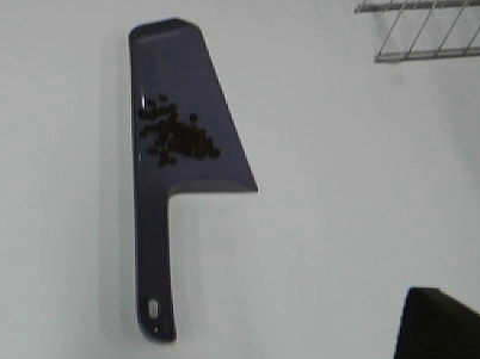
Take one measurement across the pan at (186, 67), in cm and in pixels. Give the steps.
True size ≈ 11.3 cm
Edges: (134, 182), (254, 178)
Apparent size = √((254 − 134)² + (182 − 178)²) = 120 px
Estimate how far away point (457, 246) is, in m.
0.541
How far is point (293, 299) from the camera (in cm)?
49.7
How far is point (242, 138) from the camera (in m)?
0.579
